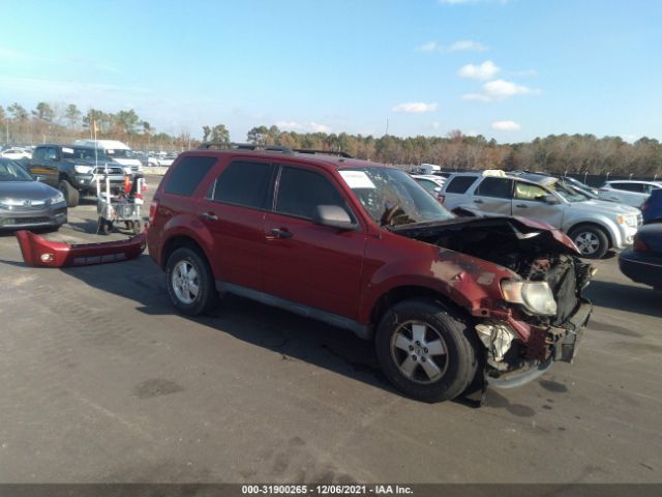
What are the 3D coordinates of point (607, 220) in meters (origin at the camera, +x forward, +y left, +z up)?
(10.23, -6.06, 0.62)

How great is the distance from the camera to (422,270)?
11.8ft

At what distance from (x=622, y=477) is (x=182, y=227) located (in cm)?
455

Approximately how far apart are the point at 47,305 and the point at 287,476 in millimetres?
4203

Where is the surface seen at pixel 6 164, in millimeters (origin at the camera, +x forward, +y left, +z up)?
(10414, 7228, 1879)

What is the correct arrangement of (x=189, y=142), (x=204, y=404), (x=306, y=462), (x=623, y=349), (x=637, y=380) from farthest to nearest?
(x=189, y=142) > (x=623, y=349) > (x=637, y=380) > (x=204, y=404) > (x=306, y=462)

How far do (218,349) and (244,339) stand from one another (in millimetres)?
349

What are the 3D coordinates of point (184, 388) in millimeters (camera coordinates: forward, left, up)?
(3719, 1165, -1116)

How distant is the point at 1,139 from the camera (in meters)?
56.0

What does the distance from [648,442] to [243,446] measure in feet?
9.12

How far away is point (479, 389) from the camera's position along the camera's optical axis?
3791mm

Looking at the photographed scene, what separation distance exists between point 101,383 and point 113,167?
12.8 metres

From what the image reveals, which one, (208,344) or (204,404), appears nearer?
(204,404)

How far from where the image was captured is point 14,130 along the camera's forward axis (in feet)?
203

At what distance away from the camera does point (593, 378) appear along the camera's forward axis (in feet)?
13.9

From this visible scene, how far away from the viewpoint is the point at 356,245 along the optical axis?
397cm

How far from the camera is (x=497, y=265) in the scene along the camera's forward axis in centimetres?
350

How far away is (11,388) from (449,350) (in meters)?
3.37

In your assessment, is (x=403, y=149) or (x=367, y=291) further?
(x=403, y=149)

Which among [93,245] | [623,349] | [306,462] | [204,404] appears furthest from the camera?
[93,245]

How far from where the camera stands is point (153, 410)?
3.40 meters

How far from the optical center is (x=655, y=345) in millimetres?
5191

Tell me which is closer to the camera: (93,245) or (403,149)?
(93,245)
